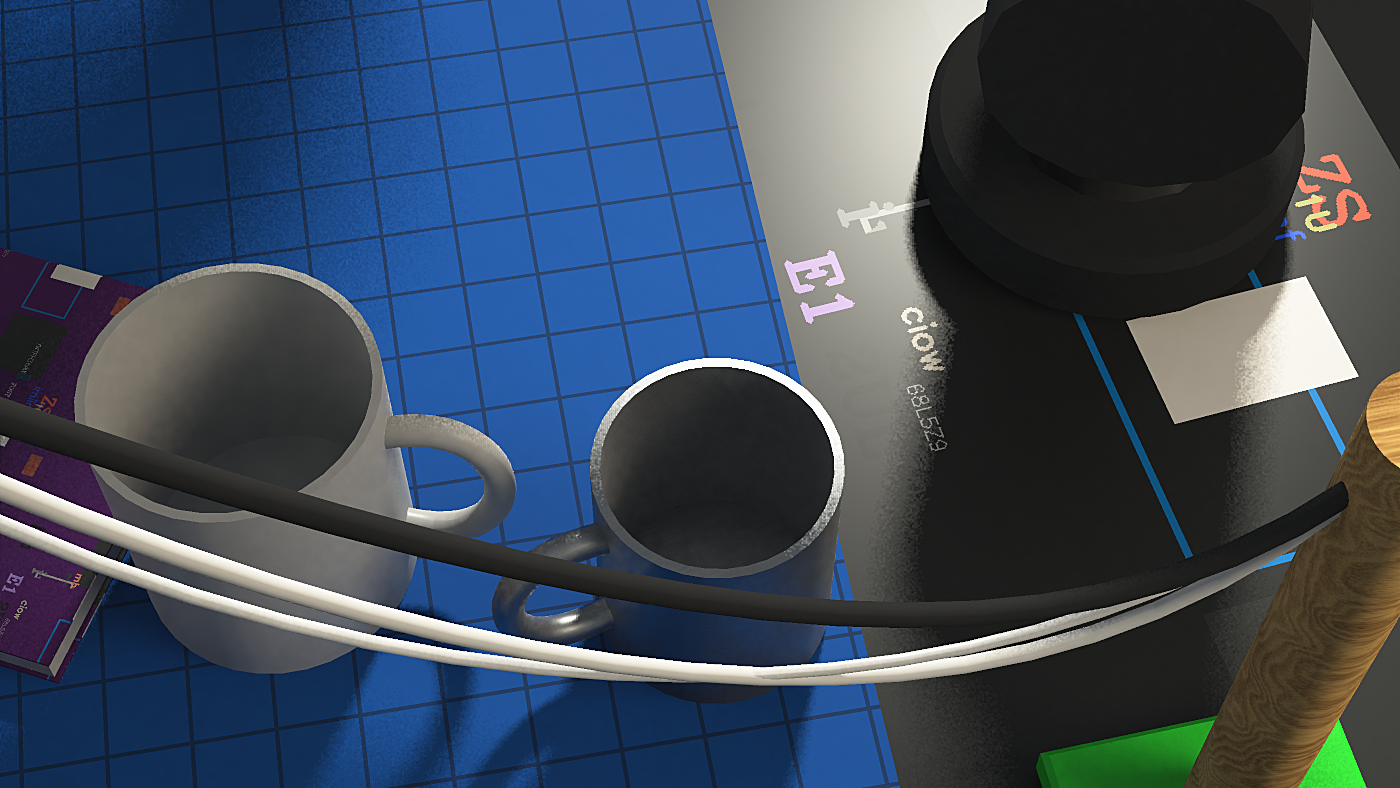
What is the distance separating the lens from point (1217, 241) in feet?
2.539

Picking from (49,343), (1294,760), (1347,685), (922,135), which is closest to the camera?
(1347,685)

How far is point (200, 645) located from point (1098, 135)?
332 millimetres

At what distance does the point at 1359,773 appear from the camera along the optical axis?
27.26 inches

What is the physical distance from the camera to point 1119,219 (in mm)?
779

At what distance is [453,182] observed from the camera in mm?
829

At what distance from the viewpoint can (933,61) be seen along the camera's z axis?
33.93 inches

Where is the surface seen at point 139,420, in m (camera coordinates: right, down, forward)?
(-0.177, 0.008, 0.711)

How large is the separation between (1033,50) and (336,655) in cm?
29.3

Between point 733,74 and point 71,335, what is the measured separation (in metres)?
0.264

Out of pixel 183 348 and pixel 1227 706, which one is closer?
pixel 1227 706

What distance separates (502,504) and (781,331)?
0.142m

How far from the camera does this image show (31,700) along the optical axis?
2.359ft

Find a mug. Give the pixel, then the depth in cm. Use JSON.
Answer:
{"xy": [706, 504], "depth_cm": 75.3}

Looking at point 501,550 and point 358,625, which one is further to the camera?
point 358,625

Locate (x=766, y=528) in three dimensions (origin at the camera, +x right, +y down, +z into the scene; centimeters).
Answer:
(2.2, 4.5, 74.8)

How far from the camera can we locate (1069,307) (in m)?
0.793

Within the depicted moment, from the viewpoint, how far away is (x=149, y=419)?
0.717 m
